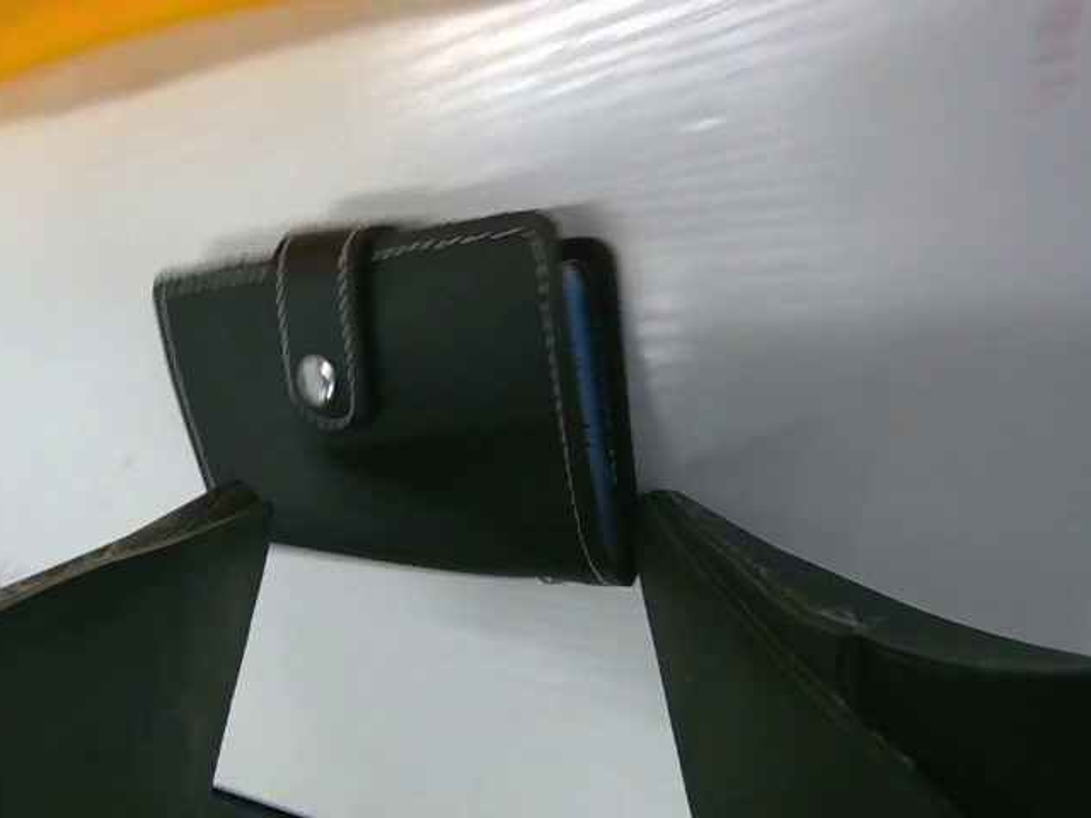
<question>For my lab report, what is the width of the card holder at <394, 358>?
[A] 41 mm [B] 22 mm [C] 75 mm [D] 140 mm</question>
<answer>C</answer>
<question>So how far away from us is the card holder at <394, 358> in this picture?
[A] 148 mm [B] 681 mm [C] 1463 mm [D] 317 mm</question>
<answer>A</answer>
